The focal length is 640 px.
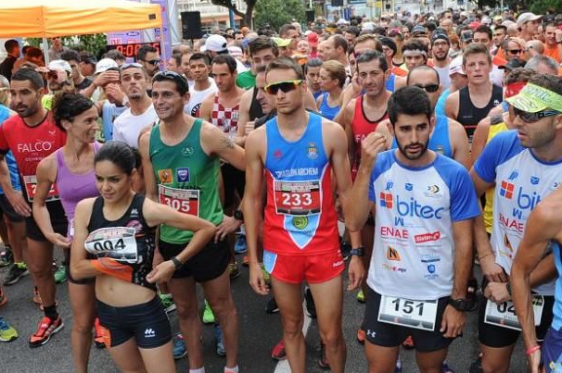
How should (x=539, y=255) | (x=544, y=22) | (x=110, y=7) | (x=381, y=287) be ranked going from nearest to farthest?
1. (x=539, y=255)
2. (x=381, y=287)
3. (x=110, y=7)
4. (x=544, y=22)

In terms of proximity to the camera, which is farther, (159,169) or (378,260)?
(159,169)

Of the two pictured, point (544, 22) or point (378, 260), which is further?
point (544, 22)

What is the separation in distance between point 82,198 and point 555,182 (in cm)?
299

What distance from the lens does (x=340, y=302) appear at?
3.75 metres

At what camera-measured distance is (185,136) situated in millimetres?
4191

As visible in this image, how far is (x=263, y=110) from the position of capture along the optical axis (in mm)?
5586

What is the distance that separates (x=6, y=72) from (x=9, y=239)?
489cm

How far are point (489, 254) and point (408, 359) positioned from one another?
62.5 inches

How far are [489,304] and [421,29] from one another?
343 inches

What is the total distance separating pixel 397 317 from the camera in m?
3.25

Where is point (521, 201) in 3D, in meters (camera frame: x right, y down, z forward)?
(1.24, 0.08, 3.24)

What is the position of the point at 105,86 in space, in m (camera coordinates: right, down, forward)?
(-1.85, -1.06, 6.76)

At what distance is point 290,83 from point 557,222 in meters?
1.68

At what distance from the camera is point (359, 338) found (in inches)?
190

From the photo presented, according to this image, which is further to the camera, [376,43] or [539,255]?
[376,43]

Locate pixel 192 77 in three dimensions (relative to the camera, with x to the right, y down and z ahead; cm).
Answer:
(-95, -118, 687)

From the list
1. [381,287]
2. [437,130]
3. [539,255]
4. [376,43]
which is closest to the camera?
[539,255]

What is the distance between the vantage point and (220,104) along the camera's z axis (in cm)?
607

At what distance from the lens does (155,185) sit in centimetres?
438

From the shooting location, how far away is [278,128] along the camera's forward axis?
3809 mm

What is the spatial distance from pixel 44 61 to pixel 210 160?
751 centimetres

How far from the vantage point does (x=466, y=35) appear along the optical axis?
1289 cm
